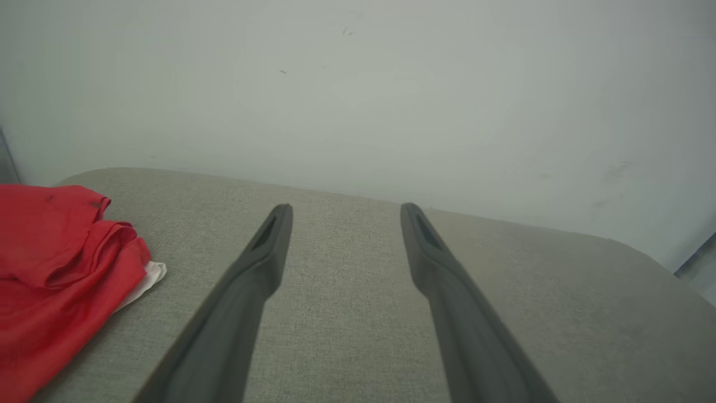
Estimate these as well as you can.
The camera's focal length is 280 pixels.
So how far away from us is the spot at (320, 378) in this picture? about 210 millimetres
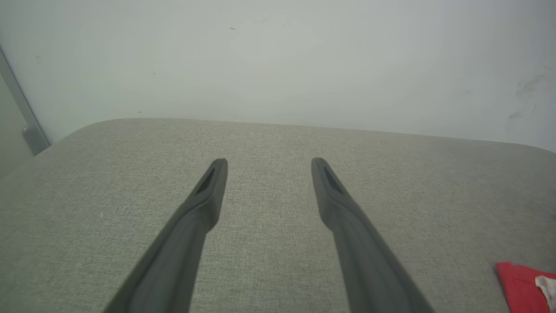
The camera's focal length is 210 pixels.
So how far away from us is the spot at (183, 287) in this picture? about 60 millimetres
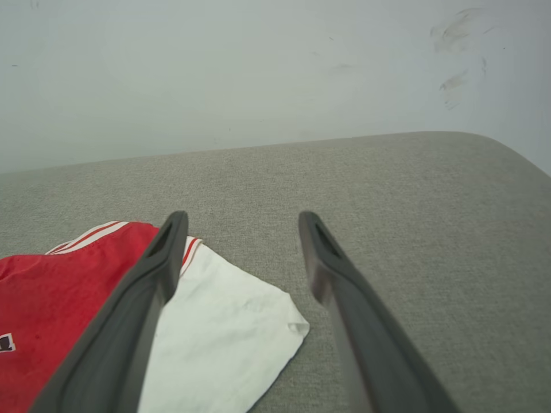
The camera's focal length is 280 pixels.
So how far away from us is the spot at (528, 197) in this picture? about 319 millimetres
